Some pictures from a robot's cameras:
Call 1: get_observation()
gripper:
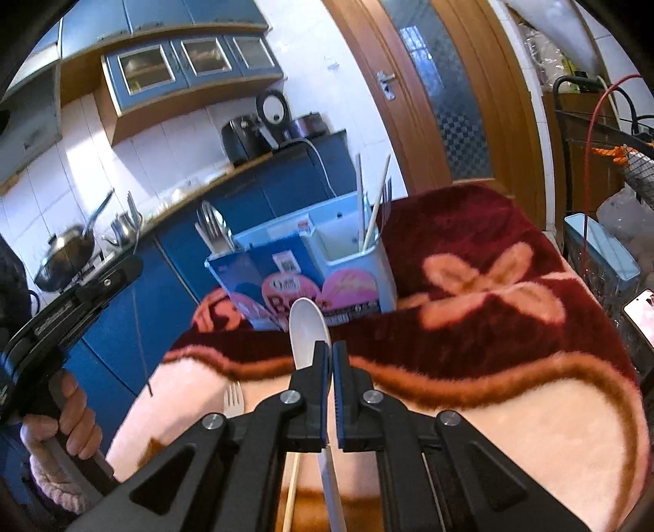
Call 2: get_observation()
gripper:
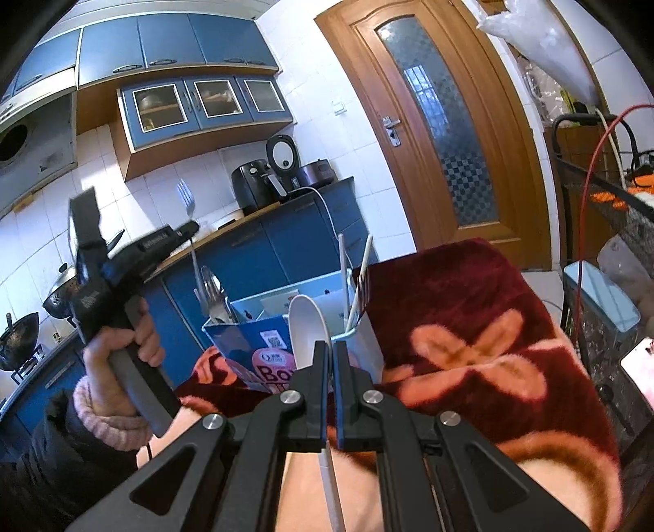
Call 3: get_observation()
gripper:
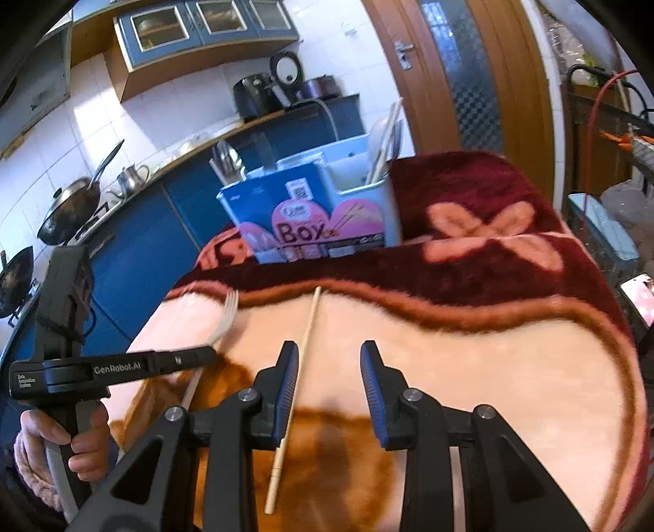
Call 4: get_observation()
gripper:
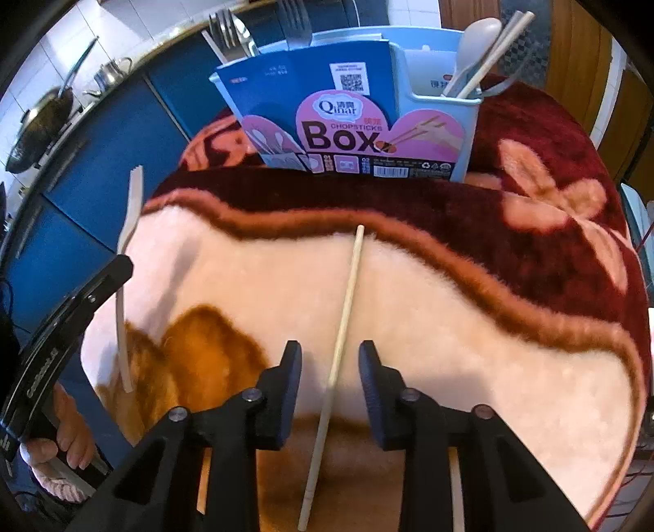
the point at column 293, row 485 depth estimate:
10.6 cm
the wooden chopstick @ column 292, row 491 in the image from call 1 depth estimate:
12.7 cm
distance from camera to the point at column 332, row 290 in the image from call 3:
23.1 cm
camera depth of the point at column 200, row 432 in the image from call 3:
6.5 cm
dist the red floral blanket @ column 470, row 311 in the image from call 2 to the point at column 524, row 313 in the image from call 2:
7.1 cm
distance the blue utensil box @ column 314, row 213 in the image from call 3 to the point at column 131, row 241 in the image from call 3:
65.3 cm
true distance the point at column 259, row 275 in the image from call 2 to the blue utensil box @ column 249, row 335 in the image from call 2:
75.8 cm
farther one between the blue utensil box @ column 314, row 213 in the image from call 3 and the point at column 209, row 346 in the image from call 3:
The blue utensil box @ column 314, row 213 in the image from call 3
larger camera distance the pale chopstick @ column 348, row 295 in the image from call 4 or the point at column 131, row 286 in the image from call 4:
The point at column 131, row 286 in the image from call 4
